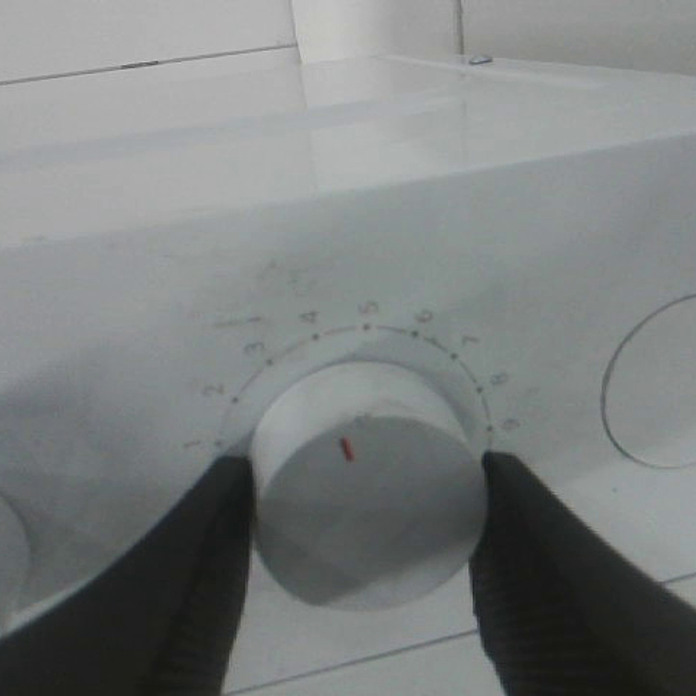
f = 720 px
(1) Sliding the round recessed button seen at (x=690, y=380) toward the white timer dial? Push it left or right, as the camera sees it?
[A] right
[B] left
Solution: [B]
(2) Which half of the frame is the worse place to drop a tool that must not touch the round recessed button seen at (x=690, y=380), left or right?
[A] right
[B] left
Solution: [A]
